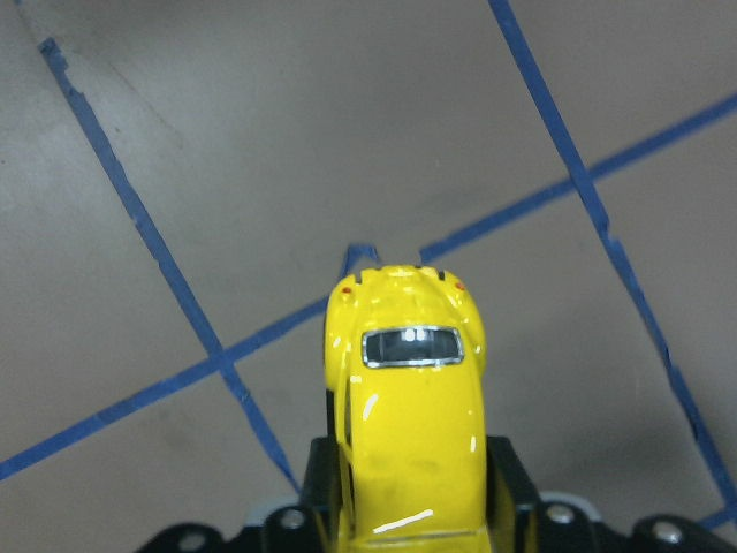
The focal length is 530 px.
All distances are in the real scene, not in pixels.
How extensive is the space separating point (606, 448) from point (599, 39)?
0.799ft

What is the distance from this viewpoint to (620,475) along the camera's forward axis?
12.99 inches

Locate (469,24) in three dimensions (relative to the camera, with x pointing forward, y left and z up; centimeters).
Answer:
(30.2, -5.3, 14.1)

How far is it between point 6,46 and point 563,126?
1.064ft

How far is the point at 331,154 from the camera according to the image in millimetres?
310

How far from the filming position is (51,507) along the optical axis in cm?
33.3

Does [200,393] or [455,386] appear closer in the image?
[455,386]

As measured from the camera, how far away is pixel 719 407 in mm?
325

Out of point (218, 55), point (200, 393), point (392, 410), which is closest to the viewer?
point (392, 410)

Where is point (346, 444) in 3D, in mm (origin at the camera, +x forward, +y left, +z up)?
(140, 8, -45)

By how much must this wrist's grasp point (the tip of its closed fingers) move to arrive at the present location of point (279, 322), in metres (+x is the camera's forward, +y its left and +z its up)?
(0.161, 0.069, 0.030)

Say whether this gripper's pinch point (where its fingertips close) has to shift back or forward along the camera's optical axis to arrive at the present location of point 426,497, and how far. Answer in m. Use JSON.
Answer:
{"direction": "back", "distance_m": 0.028}

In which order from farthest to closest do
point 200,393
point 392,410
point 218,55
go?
point 200,393 > point 218,55 > point 392,410

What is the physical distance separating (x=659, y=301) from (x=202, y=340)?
0.28 meters

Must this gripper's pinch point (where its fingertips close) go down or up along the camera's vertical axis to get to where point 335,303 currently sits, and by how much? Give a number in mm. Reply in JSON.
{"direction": "up", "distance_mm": 51}

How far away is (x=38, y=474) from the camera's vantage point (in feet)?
1.08

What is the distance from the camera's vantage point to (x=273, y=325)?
1.051 feet

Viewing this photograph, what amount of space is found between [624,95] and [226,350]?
10.95 inches

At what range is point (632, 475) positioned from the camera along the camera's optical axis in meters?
0.33

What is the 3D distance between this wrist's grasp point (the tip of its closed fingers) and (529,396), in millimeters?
186

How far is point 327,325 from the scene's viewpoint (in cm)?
15.2

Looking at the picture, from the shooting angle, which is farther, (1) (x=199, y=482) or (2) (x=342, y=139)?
(1) (x=199, y=482)

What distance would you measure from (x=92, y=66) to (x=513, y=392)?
312mm

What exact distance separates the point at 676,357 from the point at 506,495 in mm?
245

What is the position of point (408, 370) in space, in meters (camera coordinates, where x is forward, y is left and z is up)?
(0.136, -0.008, -0.025)

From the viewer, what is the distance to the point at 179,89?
1.003ft

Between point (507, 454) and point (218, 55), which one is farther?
point (218, 55)
